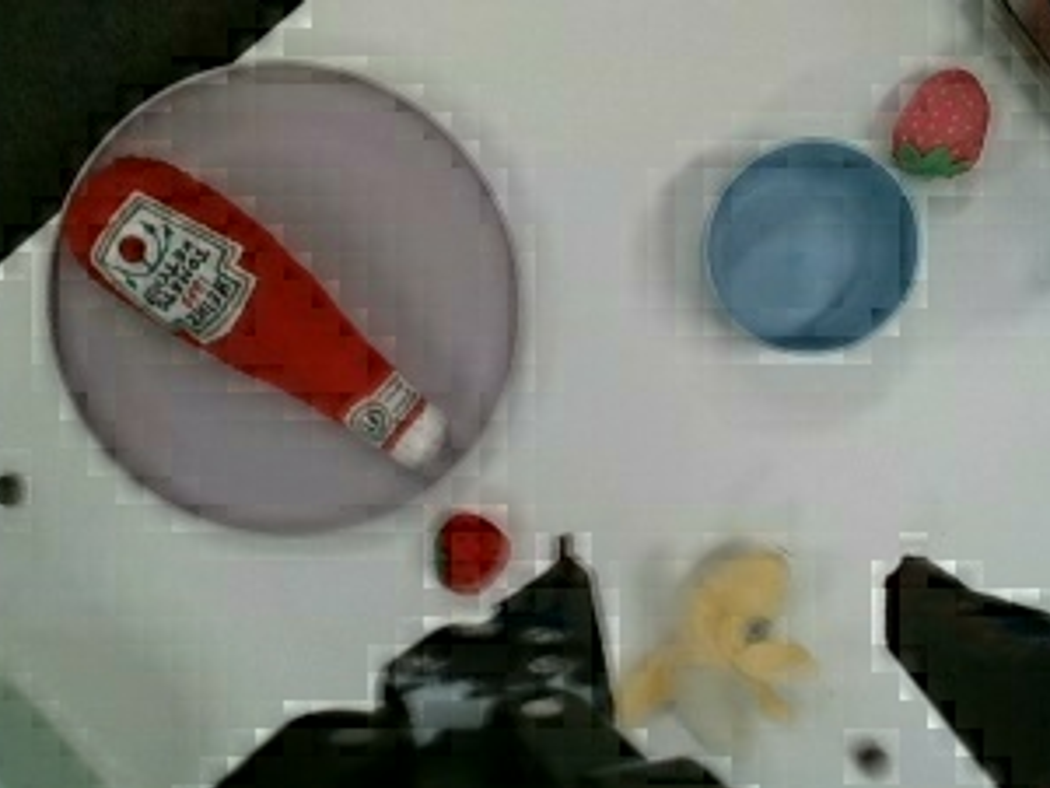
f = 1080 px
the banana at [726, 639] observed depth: 59cm
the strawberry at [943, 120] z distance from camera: 56cm
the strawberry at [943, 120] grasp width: 5cm
